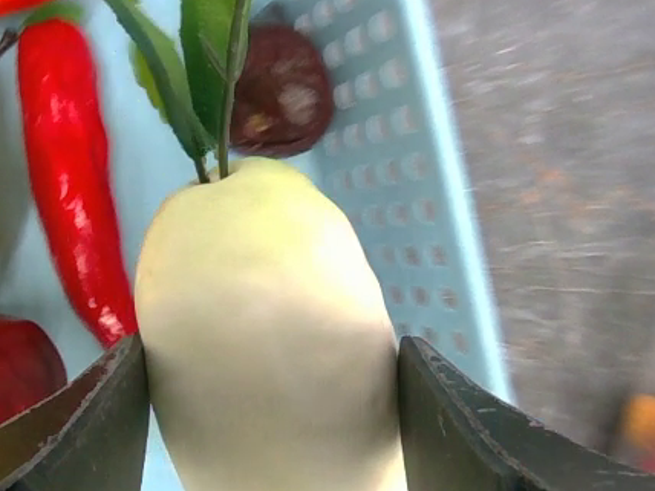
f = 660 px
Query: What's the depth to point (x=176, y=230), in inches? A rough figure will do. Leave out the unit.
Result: 5
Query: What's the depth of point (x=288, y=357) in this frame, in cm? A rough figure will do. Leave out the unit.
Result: 13
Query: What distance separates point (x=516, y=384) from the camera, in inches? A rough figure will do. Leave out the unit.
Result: 13
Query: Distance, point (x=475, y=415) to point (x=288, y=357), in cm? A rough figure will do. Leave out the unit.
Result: 4
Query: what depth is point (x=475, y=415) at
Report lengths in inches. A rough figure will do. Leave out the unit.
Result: 4
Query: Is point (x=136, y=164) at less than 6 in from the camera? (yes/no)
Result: No.
